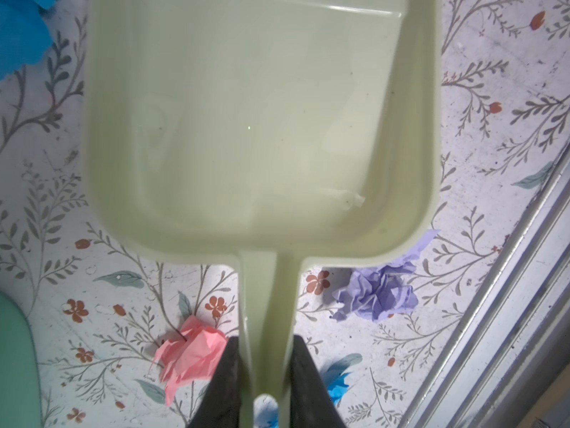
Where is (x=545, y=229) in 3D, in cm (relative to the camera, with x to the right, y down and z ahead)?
(18.2, 1.0, 18.6)

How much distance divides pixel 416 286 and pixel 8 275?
0.281 meters

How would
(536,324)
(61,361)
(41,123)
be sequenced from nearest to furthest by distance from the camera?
(41,123), (61,361), (536,324)

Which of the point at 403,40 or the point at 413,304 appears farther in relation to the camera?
the point at 413,304

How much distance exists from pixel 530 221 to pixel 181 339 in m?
0.260

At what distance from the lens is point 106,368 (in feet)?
0.558

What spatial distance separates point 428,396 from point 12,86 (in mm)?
357

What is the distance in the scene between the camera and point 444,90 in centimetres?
14.9

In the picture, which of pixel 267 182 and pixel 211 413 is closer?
pixel 211 413

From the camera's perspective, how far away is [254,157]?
0.335ft

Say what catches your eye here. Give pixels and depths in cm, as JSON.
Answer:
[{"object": "pink scrap", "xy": [191, 356], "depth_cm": 15.6}]

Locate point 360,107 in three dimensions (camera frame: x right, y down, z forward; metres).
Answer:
(0.032, -0.043, 0.107)

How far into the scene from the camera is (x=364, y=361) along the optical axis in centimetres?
19.9

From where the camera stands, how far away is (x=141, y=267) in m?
0.152

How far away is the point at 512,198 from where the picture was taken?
17.6 centimetres

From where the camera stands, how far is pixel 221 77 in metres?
0.100

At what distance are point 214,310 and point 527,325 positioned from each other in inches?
9.76

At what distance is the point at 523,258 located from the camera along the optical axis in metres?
0.190
